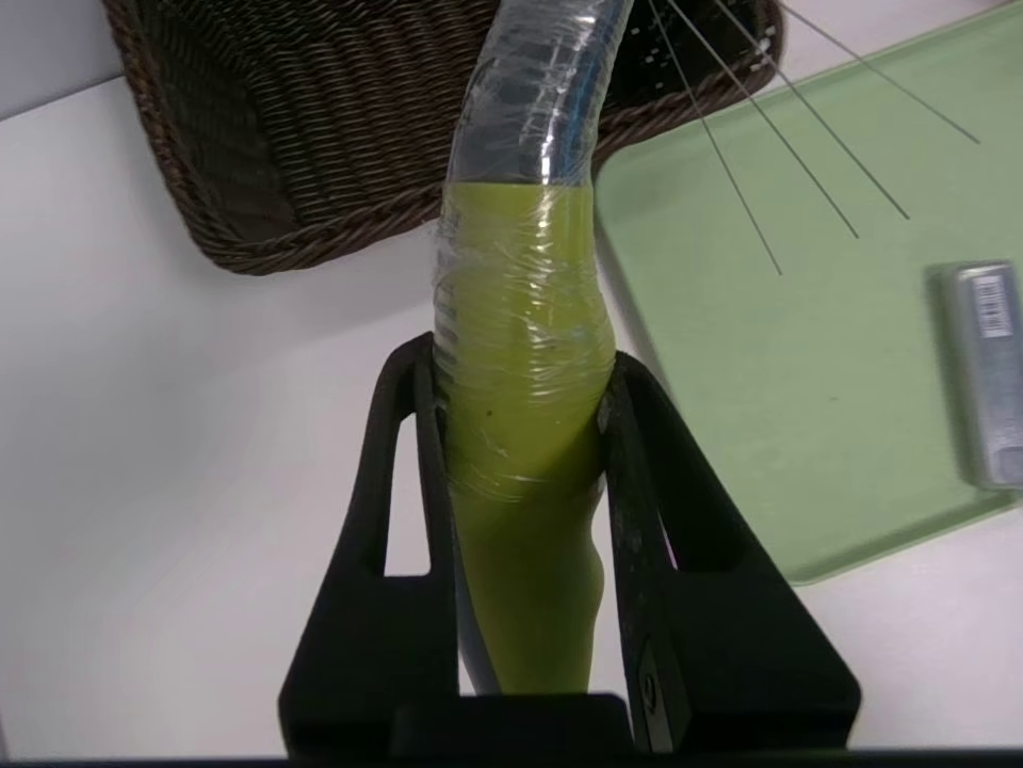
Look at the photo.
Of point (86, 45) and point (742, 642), point (86, 45) is lower.
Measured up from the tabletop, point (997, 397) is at 2 centimetres.
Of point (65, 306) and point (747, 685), point (747, 685) is higher.
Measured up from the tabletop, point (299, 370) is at 0 centimetres.
